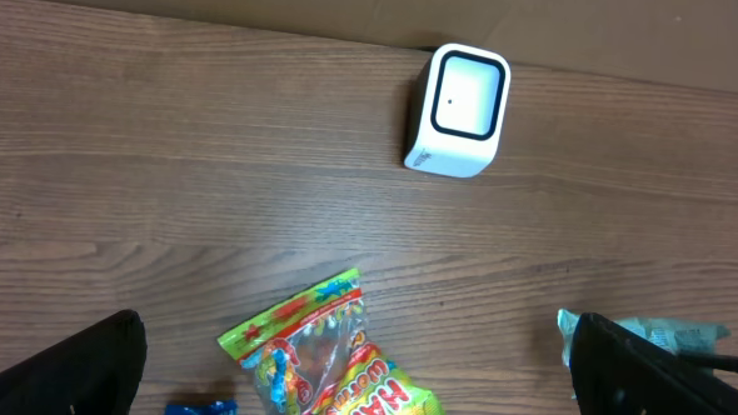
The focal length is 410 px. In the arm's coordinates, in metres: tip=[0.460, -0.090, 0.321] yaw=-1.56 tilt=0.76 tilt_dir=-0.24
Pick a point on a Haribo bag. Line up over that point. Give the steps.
Haribo bag: at (324, 373)
Going straight down, the gripper lands at: (275, 311)
Offset right in the picture ≈ 0.044 m
Offset up in the picture ≈ -0.051 m
Picture right, in the arm's axes = (cos(yaw), sin(yaw)) = (cos(-1.56), sin(-1.56)) = (0.011, -1.000)
Picture up, in the arm's axes = (-sin(yaw), cos(yaw)) = (1.000, 0.011)
Move = offset right * picture right + offset up * picture up = 0.044 * (0.011, -1.000) + (-0.051) * (1.000, 0.011) = (-0.051, -0.045) m
Goal = tip + move = (0.460, -0.090) + (-0.051, -0.045) = (0.409, -0.135) m
Length of the move = sqrt((-0.051)^2 + (-0.045)^2) = 0.068 m
Lined up to begin with (within 0.02 m)? 0.068 >= 0.02, so no
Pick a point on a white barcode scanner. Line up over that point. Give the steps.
White barcode scanner: at (464, 78)
Going straight down, the gripper lands at: (275, 311)
Offset right in the picture ≈ 0.173 m
Offset up in the picture ≈ 0.232 m
Picture right, in the arm's axes = (cos(yaw), sin(yaw)) = (cos(-1.56), sin(-1.56)) = (0.011, -1.000)
Picture up, in the arm's axes = (-sin(yaw), cos(yaw)) = (1.000, 0.011)
Move = offset right * picture right + offset up * picture up = 0.173 * (0.011, -1.000) + 0.232 * (1.000, 0.011) = (0.234, -0.170) m
Goal = tip + move = (0.460, -0.090) + (0.234, -0.170) = (0.694, -0.260) m
Length of the move = sqrt(0.234^2 + (-0.170)^2) = 0.289 m
Lined up to begin with (within 0.02 m)? 0.289 >= 0.02, so no
